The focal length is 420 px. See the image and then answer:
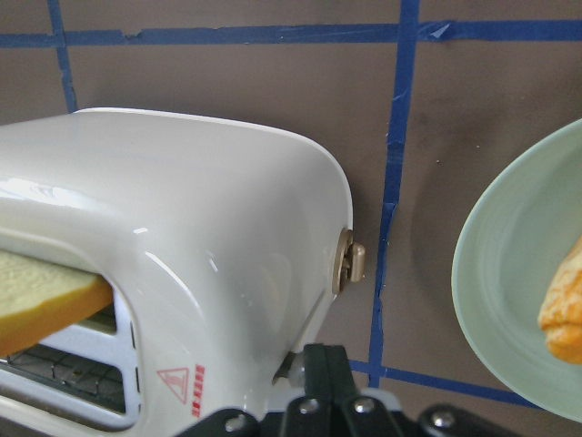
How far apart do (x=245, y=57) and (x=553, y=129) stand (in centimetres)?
18.6

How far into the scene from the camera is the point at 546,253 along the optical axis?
250 millimetres

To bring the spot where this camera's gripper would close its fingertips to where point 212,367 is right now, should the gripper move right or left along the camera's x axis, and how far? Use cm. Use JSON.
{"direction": "left", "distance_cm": 4.0}

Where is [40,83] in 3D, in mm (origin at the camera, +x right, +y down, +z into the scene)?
(-199, -103, 325)

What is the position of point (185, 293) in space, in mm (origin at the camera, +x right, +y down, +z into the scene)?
(-37, 26, 140)

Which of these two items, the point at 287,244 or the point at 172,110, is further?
the point at 172,110

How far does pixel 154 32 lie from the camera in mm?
282

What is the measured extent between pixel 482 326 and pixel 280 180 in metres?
0.167

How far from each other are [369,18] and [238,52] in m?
0.084

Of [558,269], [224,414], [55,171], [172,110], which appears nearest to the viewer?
[224,414]

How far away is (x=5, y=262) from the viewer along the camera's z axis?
15.8cm

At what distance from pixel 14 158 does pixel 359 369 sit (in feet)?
0.882

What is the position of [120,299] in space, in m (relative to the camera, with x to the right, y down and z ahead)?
(-0.065, 0.031, 0.155)

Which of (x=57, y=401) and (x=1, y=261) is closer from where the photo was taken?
(x=1, y=261)

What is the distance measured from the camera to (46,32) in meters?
0.307

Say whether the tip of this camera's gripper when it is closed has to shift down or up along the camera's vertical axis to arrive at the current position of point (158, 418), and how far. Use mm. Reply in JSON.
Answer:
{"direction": "down", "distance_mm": 20}

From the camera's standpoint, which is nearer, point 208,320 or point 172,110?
point 208,320

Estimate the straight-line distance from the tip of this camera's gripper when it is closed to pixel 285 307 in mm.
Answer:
29

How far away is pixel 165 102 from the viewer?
29.8 centimetres

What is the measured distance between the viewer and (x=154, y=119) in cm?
27.0

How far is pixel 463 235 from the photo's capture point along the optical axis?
9.56 inches

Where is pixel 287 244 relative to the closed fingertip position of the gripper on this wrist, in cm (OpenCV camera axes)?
(-1.4, -4.8, 1.6)

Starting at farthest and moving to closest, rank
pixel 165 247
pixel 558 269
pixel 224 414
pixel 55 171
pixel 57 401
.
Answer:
pixel 558 269 > pixel 57 401 > pixel 55 171 > pixel 165 247 > pixel 224 414

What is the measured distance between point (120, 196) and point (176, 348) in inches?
2.31

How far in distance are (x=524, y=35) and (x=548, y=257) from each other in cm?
12.8

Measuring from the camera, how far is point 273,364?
0.157 meters

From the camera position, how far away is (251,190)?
0.574 feet
